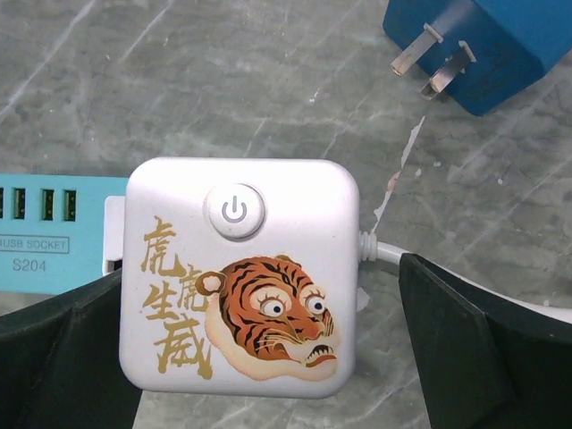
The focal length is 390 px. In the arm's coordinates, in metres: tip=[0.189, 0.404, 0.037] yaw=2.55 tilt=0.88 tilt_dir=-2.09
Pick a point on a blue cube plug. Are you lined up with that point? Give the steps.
Blue cube plug: pixel (498, 37)
Going straight down, the gripper lands at: (287, 261)
Error right in the picture ≈ 0.070 m
Error up in the picture ≈ 0.073 m
Picture right, in the arm's axes = (cos(yaw), sin(yaw)) = (cos(2.55), sin(2.55)) = (-0.830, 0.558)
Picture up, in the arm's axes = (-sin(yaw), cos(yaw)) = (-0.558, -0.830)
Move = error right × picture right + error up × picture up = 0.070 × (-0.830, 0.558) + 0.073 × (-0.558, -0.830) = (-0.099, -0.022) m
Target = tip + move = (0.189, 0.404) + (-0.099, -0.022) = (0.090, 0.382) m
Length of the move = √((-0.099)² + (-0.022)²) = 0.101 m
Lined up (within 0.02 m)? 0.101 ≥ 0.02, so no
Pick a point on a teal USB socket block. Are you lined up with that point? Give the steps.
Teal USB socket block: pixel (32, 232)
Going straight down, the gripper lands at: (287, 261)
Error right in the picture ≈ -0.104 m
Error up in the picture ≈ 0.011 m
Picture right, in the arm's axes = (cos(yaw), sin(yaw)) = (cos(2.55), sin(2.55)) = (-0.830, 0.558)
Picture up, in the arm's axes = (-sin(yaw), cos(yaw)) = (-0.558, -0.830)
Move = error right × picture right + error up × picture up = -0.104 × (-0.830, 0.558) + 0.011 × (-0.558, -0.830) = (0.080, -0.067) m
Target = tip + move = (0.189, 0.404) + (0.080, -0.067) = (0.269, 0.337) m
Length of the move = √(0.080² + (-0.067)²) = 0.104 m
Lined up (within 0.02 m)? 0.104 ≥ 0.02, so no
